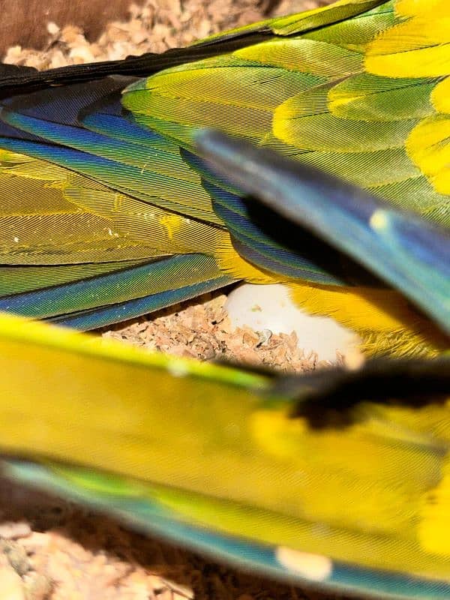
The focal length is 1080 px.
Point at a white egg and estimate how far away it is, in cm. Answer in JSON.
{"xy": [288, 319], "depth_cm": 19.3}
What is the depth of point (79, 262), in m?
0.18
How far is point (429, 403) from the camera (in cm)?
13.3
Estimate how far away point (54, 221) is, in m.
0.18
